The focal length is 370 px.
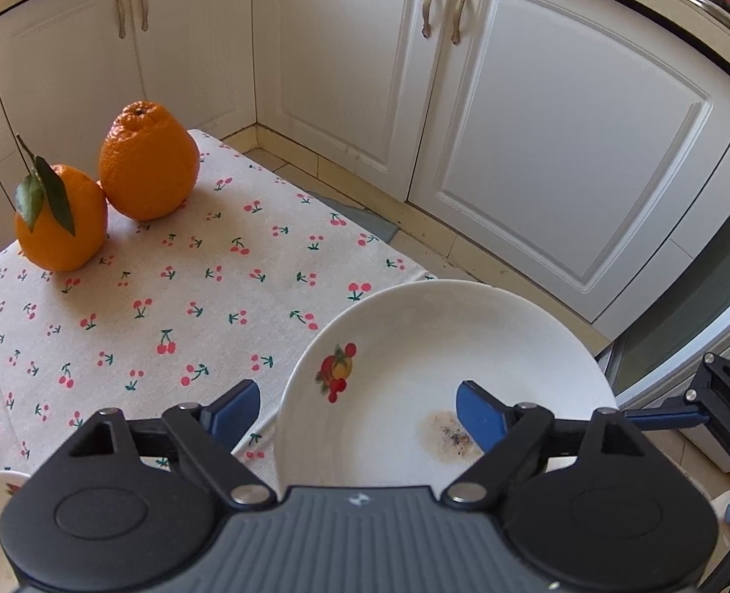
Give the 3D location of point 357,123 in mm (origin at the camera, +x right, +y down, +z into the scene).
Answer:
(-19, -455, 892)

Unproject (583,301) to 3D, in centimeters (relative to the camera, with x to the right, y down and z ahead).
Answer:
(52.8, 1.2, 77.8)

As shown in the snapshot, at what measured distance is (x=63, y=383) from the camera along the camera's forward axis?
0.546 feet

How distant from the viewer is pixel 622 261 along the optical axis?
0.647 metres

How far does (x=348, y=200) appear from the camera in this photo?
3.609 feet

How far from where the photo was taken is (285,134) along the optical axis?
43.49 inches

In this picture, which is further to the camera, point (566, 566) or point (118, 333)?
point (118, 333)

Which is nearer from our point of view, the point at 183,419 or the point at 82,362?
the point at 183,419

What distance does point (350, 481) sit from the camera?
15.5cm

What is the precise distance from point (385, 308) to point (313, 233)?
103 mm

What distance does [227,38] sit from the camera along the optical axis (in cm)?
82.7

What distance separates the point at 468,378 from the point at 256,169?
9.51 inches

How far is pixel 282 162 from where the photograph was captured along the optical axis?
3.874 feet

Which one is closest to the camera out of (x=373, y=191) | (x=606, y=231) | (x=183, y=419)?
(x=183, y=419)

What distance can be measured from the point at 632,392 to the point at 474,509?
690 millimetres

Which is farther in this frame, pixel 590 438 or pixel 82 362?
pixel 82 362

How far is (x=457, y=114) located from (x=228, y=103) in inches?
29.07

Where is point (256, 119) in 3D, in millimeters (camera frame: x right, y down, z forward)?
(-378, -623, 1146)

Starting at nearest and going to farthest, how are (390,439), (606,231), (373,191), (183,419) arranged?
(183,419)
(390,439)
(606,231)
(373,191)

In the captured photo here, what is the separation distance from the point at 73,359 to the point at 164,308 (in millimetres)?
73

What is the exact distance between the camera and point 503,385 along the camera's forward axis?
186mm

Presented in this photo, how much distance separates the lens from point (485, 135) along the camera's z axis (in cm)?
69.4

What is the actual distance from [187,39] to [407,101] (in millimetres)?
634
